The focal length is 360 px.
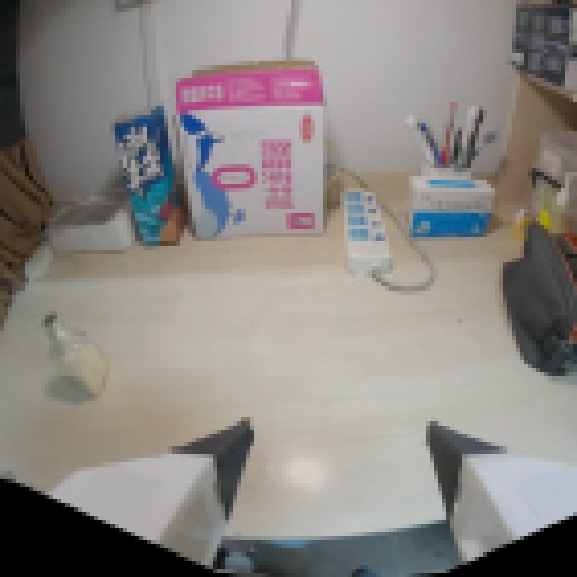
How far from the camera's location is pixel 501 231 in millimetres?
591

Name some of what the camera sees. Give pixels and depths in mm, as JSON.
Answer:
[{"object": "small blue carton", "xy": [149, 178], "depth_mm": 521}]

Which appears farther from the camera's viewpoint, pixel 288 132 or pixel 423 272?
pixel 423 272

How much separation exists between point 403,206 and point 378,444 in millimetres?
463

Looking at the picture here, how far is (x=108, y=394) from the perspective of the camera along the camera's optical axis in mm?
387

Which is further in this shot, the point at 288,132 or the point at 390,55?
the point at 390,55

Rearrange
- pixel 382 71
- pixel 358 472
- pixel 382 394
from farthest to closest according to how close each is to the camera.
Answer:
pixel 382 71 > pixel 382 394 > pixel 358 472

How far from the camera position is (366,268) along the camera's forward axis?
20.15 inches

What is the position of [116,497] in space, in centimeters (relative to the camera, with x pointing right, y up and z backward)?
(-4.6, -5.4, -7.2)

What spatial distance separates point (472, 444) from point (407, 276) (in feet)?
1.438

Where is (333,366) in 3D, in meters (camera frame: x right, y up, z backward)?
(0.051, -0.091, -0.407)

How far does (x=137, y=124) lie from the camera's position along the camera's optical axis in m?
0.459

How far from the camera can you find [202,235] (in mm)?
603

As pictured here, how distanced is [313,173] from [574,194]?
432mm

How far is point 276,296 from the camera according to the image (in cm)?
50.0

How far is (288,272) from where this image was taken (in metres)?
0.537

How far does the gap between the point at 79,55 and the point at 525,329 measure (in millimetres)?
925

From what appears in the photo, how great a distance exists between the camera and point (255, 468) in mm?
320
